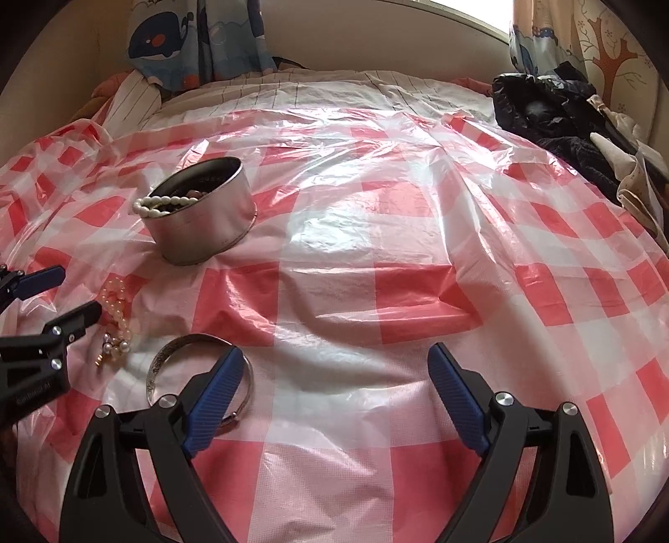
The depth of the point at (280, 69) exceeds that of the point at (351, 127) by 34.1 cm.
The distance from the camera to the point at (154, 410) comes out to 6.0 cm.
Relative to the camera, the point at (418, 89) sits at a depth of 61.6 cm.
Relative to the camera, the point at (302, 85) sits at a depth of 56.0 cm.
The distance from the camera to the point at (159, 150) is 33.3 cm.
